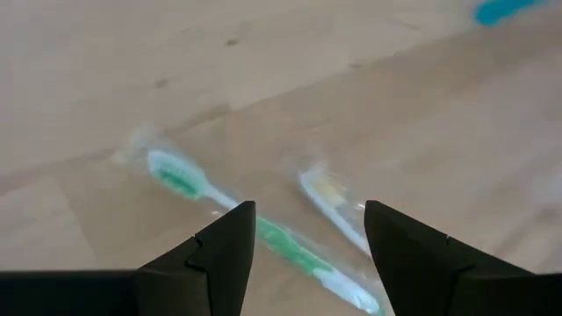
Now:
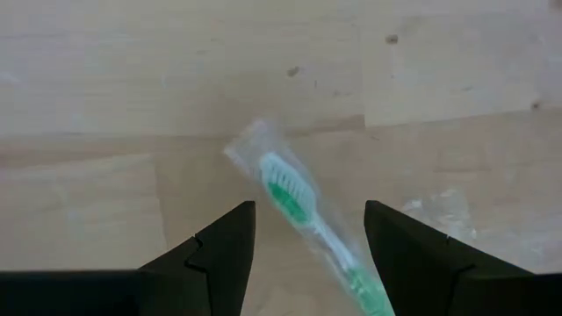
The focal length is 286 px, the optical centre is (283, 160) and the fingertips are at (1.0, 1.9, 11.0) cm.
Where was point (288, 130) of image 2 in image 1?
[164, 129]
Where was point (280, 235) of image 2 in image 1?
[179, 209]
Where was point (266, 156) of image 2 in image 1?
[151, 153]
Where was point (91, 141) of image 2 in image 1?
out of view
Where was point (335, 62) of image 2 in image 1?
[192, 68]
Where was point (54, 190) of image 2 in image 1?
out of view
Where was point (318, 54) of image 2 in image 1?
[177, 65]
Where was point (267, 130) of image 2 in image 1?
[147, 133]
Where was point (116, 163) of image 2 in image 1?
[24, 191]
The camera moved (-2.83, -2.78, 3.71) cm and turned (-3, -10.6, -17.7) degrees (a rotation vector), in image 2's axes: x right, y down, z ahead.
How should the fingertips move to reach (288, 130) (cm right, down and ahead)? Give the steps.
Match in image 1: (164, 129)
Lens distortion: small
Without the rotation = (164, 129) rotated by (3, 10.6, 17.7) degrees = (237, 91)
Disparity in x = 237 - 288 = -51 px
Pixels from centre = 237 - 283 = -46 px
Depth = (focal length * move right - pixels from centre * move ahead) / disparity = (286 * (-2.83) - (-46) * 3.71) / (-51) = (-809.38 - (-170.66)) / (-51) = -638.72 / (-51) = 12.5 cm
Right of the camera = (x - centre x) * depth / focal length = (288 - 283) * 12.5 / 286 = 0.2 cm
Down from the camera = (y - centre y) * depth / focal length = (130 - 160) * 12.5 / 286 = -1.3 cm
From the fingertips = (right, down, depth) - fingertips = (0.2, -1.3, 12.5) - (1.0, 1.9, 11.0) = (-0.8, -3.2, 1.5) cm
Would the fingertips close on that exact spot? no
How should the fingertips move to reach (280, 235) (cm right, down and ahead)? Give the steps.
Match in image 1: (179, 209)
Lens distortion: small
Without the rotation = (179, 209) rotated by (3, 10.6, 17.7) degrees = (228, 168)
Disparity in y = 168 - 235 = -67 px
Pixels from centre = 168 - 160 = 8 px
Depth = (focal length * move down - pixels from centre * move ahead) / disparity = (286 * (-2.78) - 8 * 3.71) / (-67) = (-795.08 - 29.68) / (-67) = -824.76 / (-67) = 12.3 cm
Right of the camera = (x - centre x) * depth / focal length = (280 - 283) * 12.3 / 286 = -0.1 cm
Down from the camera = (y - centre y) * depth / focal length = (235 - 160) * 12.3 / 286 = 3.2 cm
From the fingertips = (right, down, depth) - fingertips = (-0.1, 3.2, 12.3) - (1.0, 1.9, 11.0) = (-1.1, 1.3, 1.3) cm
Would the fingertips close on that exact spot? maybe
